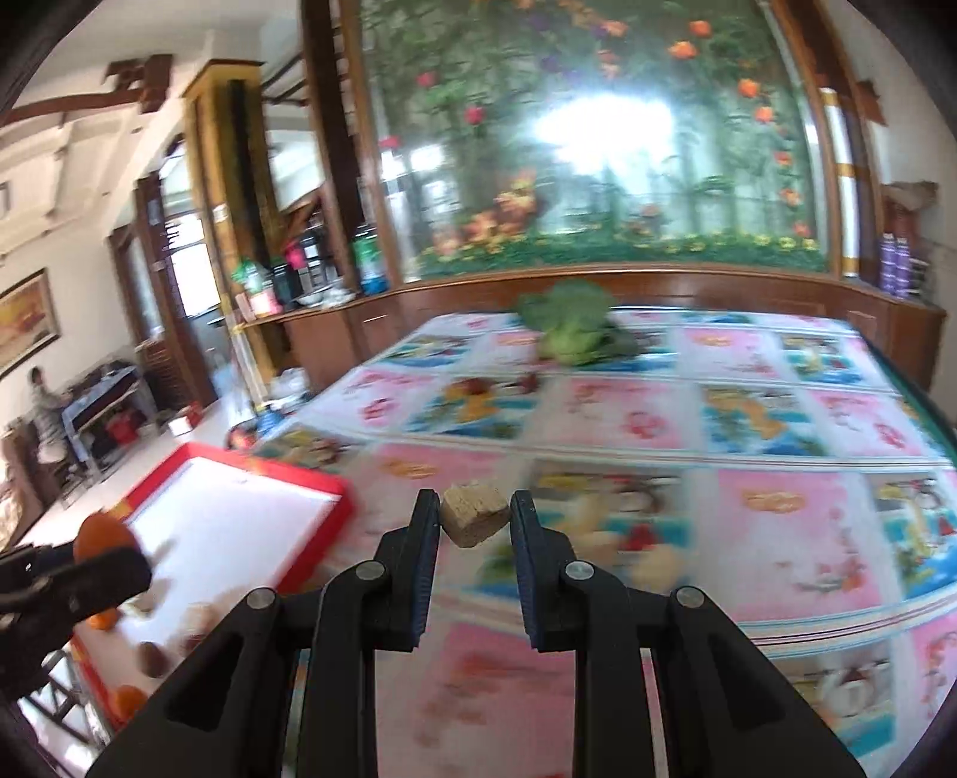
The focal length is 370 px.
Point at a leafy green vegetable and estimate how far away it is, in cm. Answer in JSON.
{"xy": [569, 317], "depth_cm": 41.4}
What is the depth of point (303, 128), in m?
3.046
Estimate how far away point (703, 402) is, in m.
0.312
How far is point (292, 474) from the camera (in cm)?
28.6
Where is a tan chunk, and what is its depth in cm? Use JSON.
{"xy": [473, 511], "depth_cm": 10.7}
